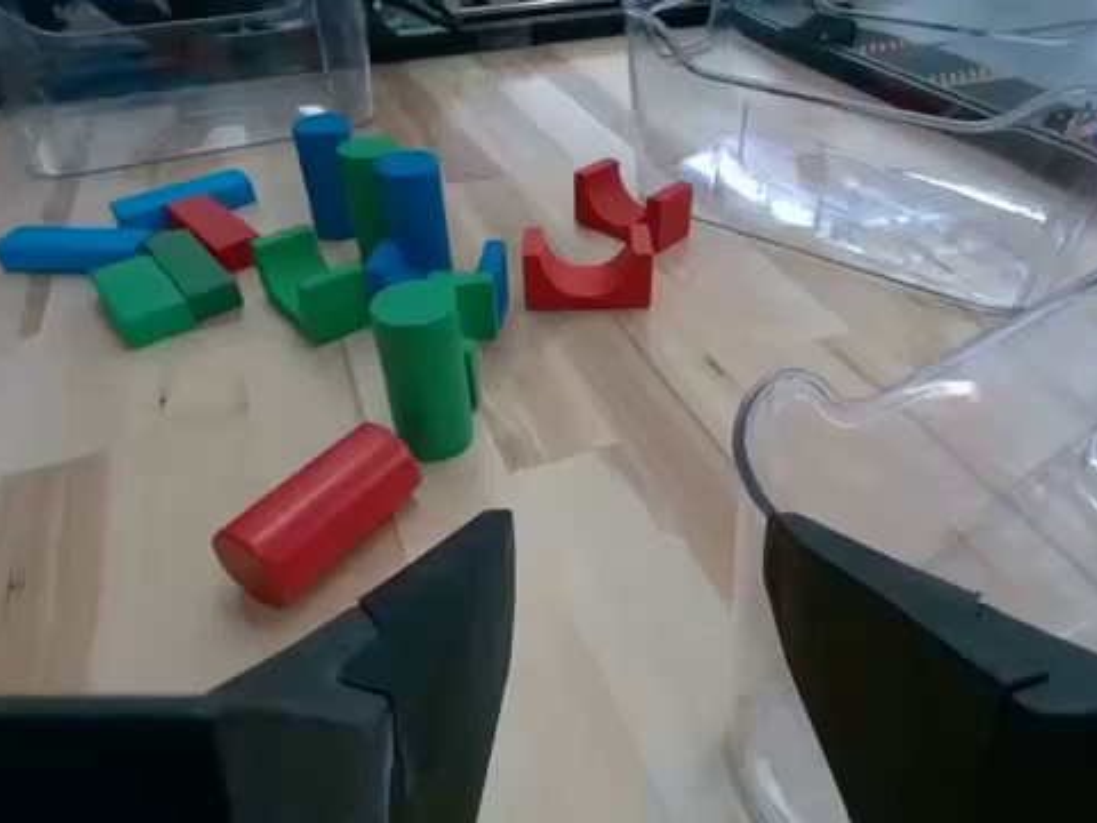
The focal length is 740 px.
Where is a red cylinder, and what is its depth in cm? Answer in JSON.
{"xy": [318, 513], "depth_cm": 22.8}
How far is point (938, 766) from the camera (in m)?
0.07
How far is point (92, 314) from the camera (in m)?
0.35
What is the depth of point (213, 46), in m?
0.48
